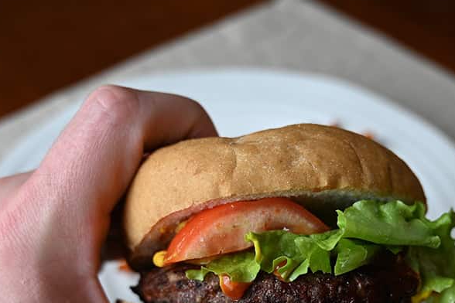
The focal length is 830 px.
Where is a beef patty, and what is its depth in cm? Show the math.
Location: (286, 294)
Opposite edges: (136, 292), (417, 286)
Size in pixels = √((417 − 136)² + (292 − 286)²) = 281 px
Actual size ≈ 10.1 cm
Distance = focal length × actual size / size in pixels = 830 × 10.1 / 281 = 29.8 cm
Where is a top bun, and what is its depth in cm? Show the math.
Location: (259, 177)
Opposite edges: (126, 199), (401, 160)
Size in pixels = √((401 − 126)² + (199 − 160)²) = 278 px
Actual size ≈ 9.9 cm
Distance = focal length × actual size / size in pixels = 830 × 9.9 / 278 = 29.6 cm
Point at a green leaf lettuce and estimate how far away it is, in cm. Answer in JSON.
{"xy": [422, 250], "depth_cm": 31.8}
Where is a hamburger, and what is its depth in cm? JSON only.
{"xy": [299, 253], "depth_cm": 28.9}
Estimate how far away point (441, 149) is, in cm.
44.8
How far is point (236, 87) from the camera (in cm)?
47.6
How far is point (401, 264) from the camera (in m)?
0.310
